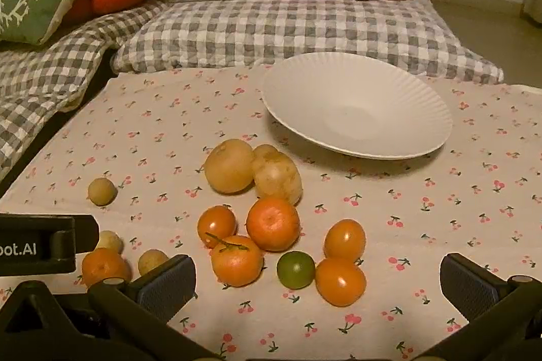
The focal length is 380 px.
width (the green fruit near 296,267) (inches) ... 1.1
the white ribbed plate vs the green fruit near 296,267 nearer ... green fruit
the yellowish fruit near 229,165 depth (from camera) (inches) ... 13.1
